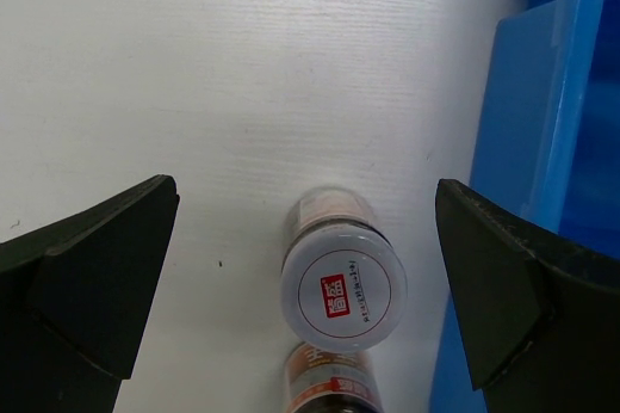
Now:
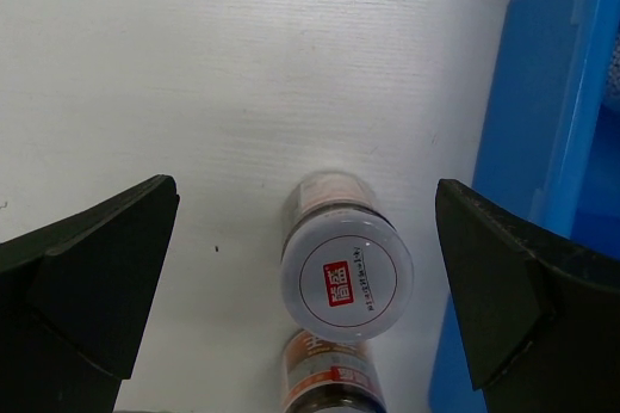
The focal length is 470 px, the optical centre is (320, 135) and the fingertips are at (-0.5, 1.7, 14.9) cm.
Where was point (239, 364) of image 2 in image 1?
[242, 376]
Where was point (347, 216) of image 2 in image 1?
[343, 231]
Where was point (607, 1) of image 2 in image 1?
[583, 26]
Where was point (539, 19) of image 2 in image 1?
[524, 41]
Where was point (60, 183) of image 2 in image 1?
[69, 201]
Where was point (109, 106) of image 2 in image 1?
[116, 128]
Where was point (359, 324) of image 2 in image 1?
[356, 334]
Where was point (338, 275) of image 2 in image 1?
[335, 287]
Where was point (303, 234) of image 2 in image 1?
[301, 248]
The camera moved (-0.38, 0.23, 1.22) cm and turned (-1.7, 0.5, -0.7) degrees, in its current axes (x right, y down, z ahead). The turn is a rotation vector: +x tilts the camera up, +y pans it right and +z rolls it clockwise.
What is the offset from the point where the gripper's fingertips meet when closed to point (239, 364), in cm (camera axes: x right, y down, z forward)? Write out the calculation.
Same point in image 1: (242, 376)
Lens distortion: small
With the camera's turn undone = (242, 376) rotated by (1.7, -0.5, 0.7) degrees = (236, 358)
Shift in y = 358 - 364 = -6 px, too small to triangulate
Depth by eye: about 31.4 cm
Right of the camera = (x - centre x) * depth / focal length = (239 - 320) * 31.4 / 470 = -5.4 cm
Down from the camera = (y - centre y) * depth / focal length = (364 - 135) * 31.4 / 470 = 15.3 cm
Offset = (right, down, depth) - fingertips = (-5.4, 15.3, 31.4) - (-0.5, 1.7, 14.9) = (-4.9, 13.6, 16.5) cm
Would closing now pinch that exact spot? no
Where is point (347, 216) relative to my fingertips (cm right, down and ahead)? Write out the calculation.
Same point in image 1: (343, 231)
Lens distortion: small
With the camera's turn undone = (343, 231) rotated by (1.7, -0.5, 0.7) degrees = (338, 217)
Shift in x = 338 - 347 = -9 px, too small to triangulate
Depth by eye: about 20.9 cm
Right of the camera = (x - centre x) * depth / focal length = (347 - 320) * 20.9 / 470 = 1.2 cm
Down from the camera = (y - centre y) * depth / focal length = (216 - 135) * 20.9 / 470 = 3.6 cm
Offset = (right, down, depth) - fingertips = (1.2, 3.6, 20.9) - (-0.5, 1.7, 14.9) = (1.7, 1.9, 6.0) cm
Would closing now pinch that exact spot? no
